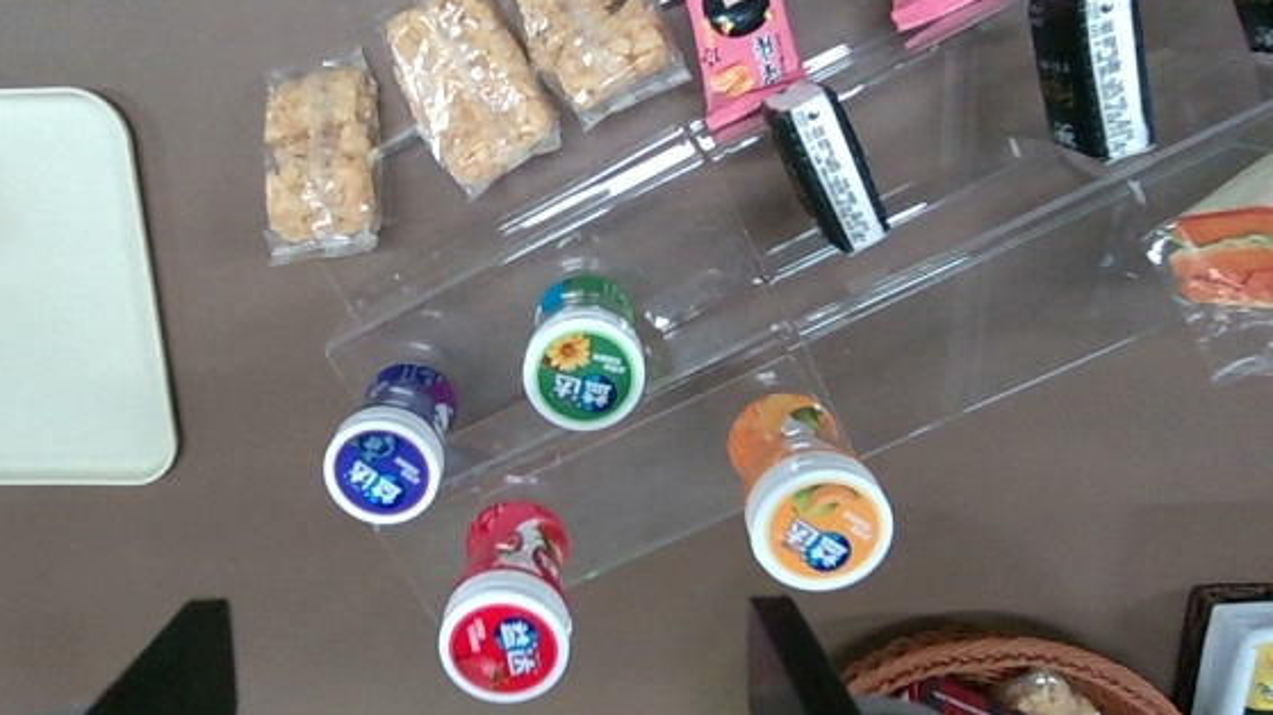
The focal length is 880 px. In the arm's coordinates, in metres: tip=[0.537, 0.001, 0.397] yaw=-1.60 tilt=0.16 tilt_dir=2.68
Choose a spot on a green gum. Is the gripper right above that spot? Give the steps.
Green gum: pixel (584, 356)
Going straight down, the gripper lands at: (583, 215)
Offset right in the image ≈ 0.006 m
Offset up in the image ≈ -0.036 m
Image right, in the arm's axes = (cos(yaw), sin(yaw)) = (cos(-1.60), sin(-1.60)) = (-0.029, -1.000)
Image up, in the arm's axes = (-sin(yaw), cos(yaw)) = (1.000, -0.029)
Move = offset right · image right + offset up · image up = 0.006 · (-0.029, -1.000) + (-0.036) · (1.000, -0.029) = (-0.036, -0.005) m
Target = tip + move = (0.537, 0.001) + (-0.036, -0.005) = (0.501, -0.004) m
Length of the move = √((-0.036)² + (-0.005)²) = 0.036 m
Lined up (within 0.02 m)? 0.036 ≥ 0.02, so no
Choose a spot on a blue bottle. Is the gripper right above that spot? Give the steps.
Blue bottle: pixel (388, 456)
Going straight down, the gripper lands at: (583, 215)
Offset right in the image ≈ -0.086 m
Offset up in the image ≈ -0.083 m
Image right, in the arm's axes = (cos(yaw), sin(yaw)) = (cos(-1.60), sin(-1.60)) = (-0.029, -1.000)
Image up, in the arm's axes = (-sin(yaw), cos(yaw)) = (1.000, -0.029)
Move = offset right · image right + offset up · image up = -0.086 · (-0.029, -1.000) + (-0.083) · (1.000, -0.029) = (-0.081, 0.088) m
Target = tip + move = (0.537, 0.001) + (-0.081, 0.088) = (0.456, 0.089) m
Length of the move = √((-0.081)² + 0.088²) = 0.120 m
Lined up (within 0.02 m)? 0.120 ≥ 0.02, so no
